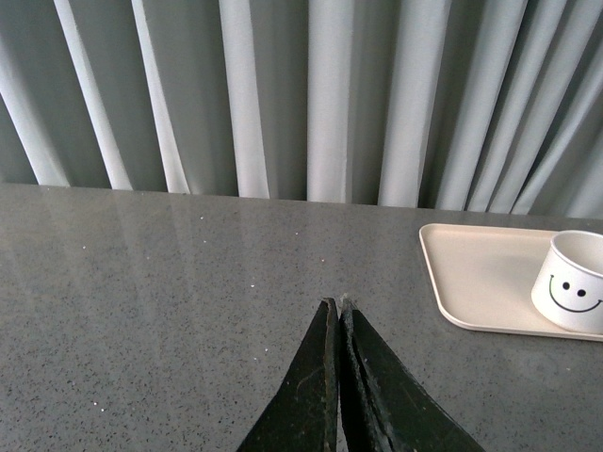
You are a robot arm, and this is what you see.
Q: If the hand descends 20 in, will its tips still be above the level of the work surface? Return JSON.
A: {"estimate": false}
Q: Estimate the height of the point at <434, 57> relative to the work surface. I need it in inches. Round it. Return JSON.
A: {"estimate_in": 10}
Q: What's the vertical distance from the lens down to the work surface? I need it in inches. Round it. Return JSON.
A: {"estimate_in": 12}
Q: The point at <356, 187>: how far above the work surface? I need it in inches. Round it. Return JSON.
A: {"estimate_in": 1}
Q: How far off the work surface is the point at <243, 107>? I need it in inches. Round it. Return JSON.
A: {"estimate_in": 7}
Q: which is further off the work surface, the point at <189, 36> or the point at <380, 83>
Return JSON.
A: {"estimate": "point at <189, 36>"}
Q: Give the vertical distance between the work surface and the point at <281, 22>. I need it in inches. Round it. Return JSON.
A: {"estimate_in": 12}
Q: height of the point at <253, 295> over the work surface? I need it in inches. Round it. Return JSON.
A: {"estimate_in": 0}
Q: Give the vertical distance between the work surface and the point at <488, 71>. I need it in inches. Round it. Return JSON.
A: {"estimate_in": 9}
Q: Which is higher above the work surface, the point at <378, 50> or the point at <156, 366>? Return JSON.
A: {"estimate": "point at <378, 50>"}
